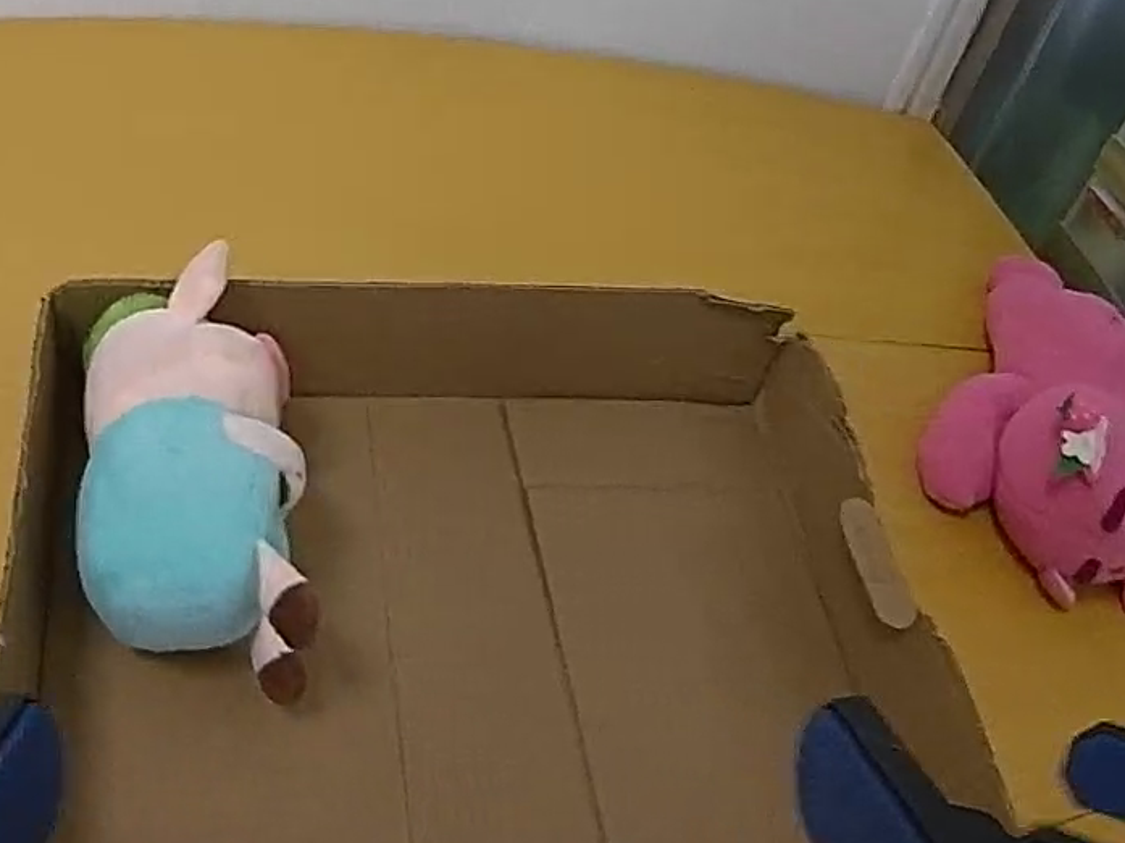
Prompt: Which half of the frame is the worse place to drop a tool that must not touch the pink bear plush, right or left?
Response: Right.

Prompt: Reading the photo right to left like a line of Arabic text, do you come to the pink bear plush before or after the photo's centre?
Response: Before.

